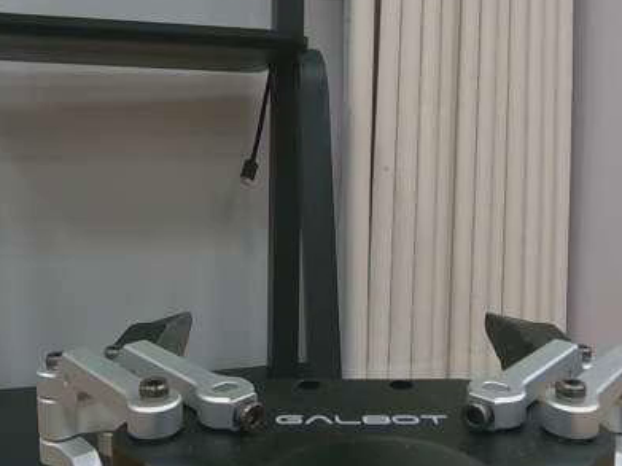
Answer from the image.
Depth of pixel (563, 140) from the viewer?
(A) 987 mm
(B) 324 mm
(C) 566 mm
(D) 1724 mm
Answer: A
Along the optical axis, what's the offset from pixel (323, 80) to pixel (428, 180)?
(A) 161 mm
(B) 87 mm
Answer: A
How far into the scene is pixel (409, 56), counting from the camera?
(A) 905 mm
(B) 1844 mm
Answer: A
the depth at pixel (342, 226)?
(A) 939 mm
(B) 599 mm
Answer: A
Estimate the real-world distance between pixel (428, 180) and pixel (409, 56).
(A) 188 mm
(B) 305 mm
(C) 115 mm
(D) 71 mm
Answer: A
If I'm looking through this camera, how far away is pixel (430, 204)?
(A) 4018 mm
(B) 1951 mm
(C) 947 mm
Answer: C
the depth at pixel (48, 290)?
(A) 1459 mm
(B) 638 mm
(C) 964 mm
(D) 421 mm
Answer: C
